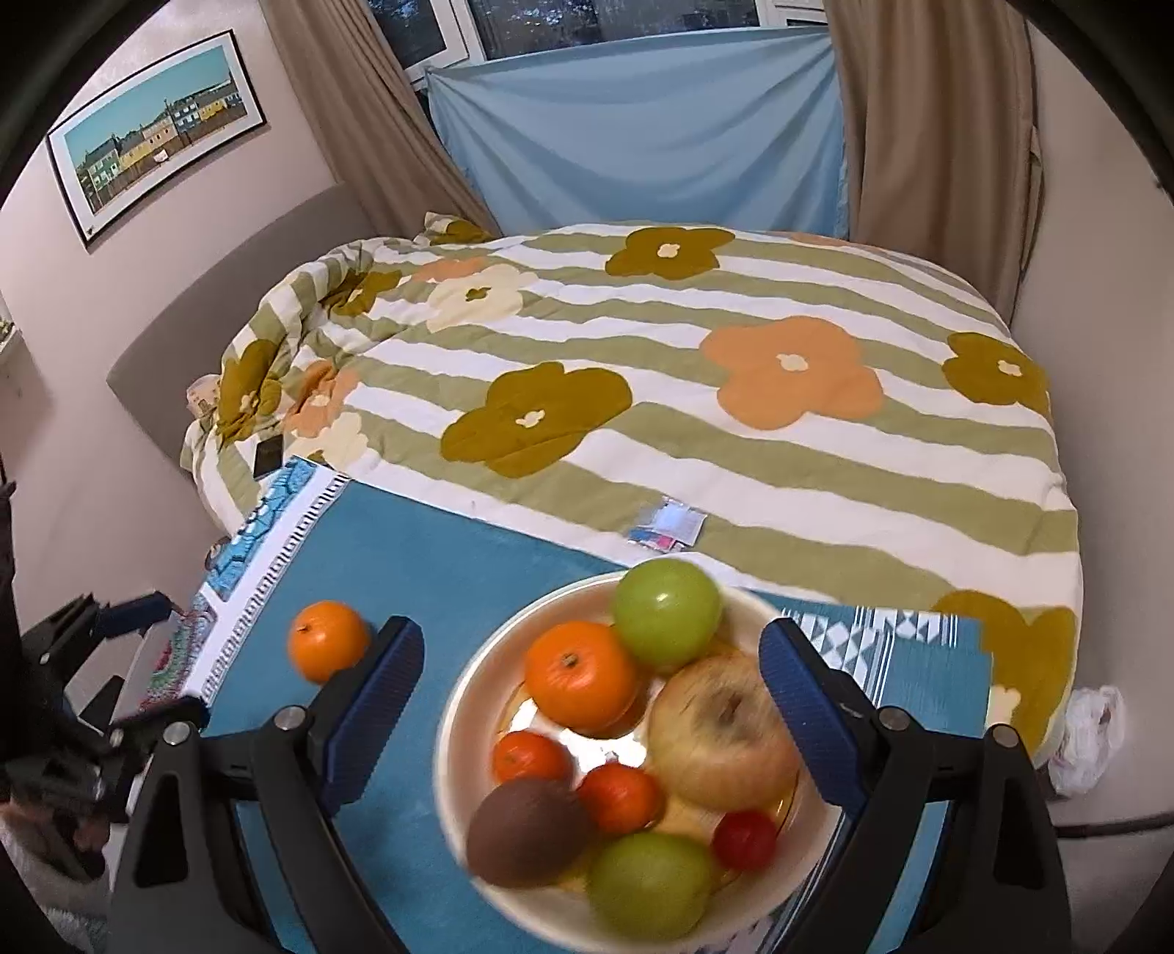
width of the green apple located at (666, 607) in scene (cm) = 4.8
real distance the blue cloth located at (719, 127) to the bowl located at (470, 723) (cm) = 140.7
the bowl depth (from camera) (cm) = 21.2
closer to camera (the blue cloth located at (719, 127) vs the green apple located at (666, 607)) = green apple
